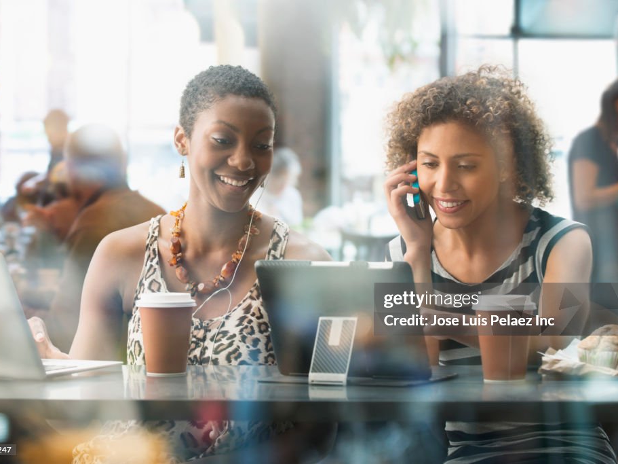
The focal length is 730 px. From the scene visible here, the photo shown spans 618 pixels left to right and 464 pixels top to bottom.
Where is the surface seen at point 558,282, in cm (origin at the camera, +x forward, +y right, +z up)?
(143, 49, -10)

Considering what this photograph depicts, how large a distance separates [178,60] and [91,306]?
2.53m

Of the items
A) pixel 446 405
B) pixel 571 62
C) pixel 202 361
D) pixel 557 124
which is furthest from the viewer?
pixel 571 62

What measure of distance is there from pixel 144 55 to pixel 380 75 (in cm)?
165

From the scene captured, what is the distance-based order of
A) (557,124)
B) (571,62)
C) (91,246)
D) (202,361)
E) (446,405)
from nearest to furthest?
(446,405)
(202,361)
(91,246)
(557,124)
(571,62)

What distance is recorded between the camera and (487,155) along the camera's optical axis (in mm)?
1635

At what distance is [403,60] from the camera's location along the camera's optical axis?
4.47 meters

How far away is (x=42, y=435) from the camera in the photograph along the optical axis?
4.23 ft

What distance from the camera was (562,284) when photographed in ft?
4.70

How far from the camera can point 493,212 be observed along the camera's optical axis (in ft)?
5.34

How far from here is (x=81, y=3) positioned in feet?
13.2

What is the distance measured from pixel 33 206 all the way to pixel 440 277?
226 cm

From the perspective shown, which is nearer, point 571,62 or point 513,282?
point 513,282

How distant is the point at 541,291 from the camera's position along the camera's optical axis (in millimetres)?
1438

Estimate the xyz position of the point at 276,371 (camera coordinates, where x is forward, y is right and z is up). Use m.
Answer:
(1.14, -0.05, -0.22)

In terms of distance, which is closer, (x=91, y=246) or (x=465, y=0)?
(x=91, y=246)

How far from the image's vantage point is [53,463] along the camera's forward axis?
52.3 inches

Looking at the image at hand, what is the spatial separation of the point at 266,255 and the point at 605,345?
2.26 feet

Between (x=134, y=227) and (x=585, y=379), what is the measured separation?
3.19ft

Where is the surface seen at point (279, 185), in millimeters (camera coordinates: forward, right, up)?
(4113, -168, 260)

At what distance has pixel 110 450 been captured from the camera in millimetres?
1252

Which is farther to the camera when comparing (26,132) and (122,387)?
(26,132)

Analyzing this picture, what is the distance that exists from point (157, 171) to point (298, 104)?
187 centimetres
